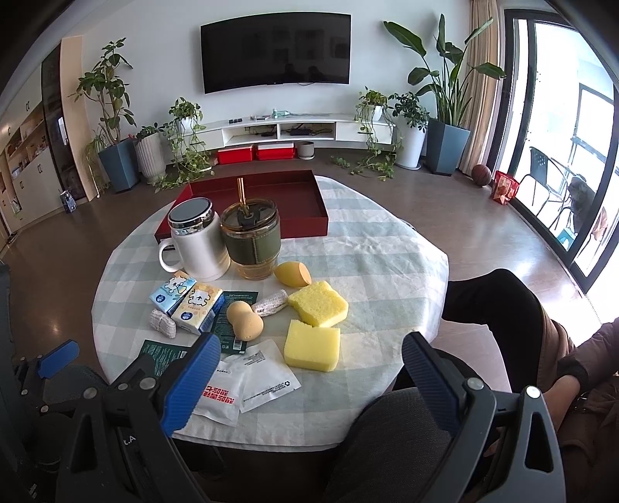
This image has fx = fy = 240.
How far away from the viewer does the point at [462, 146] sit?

170 cm.

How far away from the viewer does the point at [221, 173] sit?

183 cm.

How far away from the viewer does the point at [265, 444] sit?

20 cm.

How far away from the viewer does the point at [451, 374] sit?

7 cm.

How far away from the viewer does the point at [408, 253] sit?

42 cm.

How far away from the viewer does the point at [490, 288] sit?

42 cm.

